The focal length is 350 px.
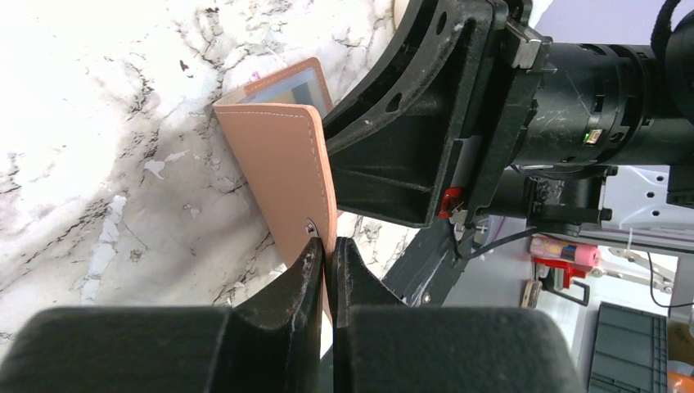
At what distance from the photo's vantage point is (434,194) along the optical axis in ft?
0.537

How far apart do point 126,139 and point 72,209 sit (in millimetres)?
33

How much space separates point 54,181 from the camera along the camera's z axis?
0.124 meters

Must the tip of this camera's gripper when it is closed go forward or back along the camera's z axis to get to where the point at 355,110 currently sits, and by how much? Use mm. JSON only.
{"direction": "forward", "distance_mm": 25}

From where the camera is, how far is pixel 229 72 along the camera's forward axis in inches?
6.83

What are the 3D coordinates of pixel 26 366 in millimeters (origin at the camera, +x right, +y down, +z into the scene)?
(-28, 14, 31)

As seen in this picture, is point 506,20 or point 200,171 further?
point 200,171

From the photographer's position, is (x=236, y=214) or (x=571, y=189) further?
(x=571, y=189)

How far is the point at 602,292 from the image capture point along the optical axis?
8.242ft

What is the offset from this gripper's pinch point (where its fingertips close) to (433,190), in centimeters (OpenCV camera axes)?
(4.5, -2.4, 1.3)

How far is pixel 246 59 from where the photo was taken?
18.0 centimetres

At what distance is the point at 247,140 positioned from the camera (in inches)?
6.01

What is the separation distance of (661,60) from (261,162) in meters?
0.169

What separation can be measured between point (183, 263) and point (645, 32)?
0.689 meters

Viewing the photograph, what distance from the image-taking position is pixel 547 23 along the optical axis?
58.7 cm

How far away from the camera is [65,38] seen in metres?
0.122

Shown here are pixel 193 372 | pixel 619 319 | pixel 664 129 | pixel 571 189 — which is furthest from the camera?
pixel 619 319

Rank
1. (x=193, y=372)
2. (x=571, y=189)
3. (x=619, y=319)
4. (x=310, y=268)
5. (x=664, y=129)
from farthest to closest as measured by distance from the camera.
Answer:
1. (x=619, y=319)
2. (x=571, y=189)
3. (x=664, y=129)
4. (x=310, y=268)
5. (x=193, y=372)

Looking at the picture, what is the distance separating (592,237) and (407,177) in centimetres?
70.1

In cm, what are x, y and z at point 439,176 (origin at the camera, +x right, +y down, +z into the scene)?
(3.9, -1.1, 15.6)

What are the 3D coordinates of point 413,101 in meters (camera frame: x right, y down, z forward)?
(0.024, -0.038, 0.136)

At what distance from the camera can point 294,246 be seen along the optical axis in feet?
0.542

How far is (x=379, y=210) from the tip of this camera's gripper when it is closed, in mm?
40

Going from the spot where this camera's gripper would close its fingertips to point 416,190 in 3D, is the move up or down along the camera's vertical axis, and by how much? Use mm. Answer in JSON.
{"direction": "up", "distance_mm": 24}

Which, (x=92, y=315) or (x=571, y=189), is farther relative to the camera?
(x=571, y=189)

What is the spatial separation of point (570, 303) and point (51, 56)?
3.074 meters

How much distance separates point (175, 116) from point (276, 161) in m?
0.054
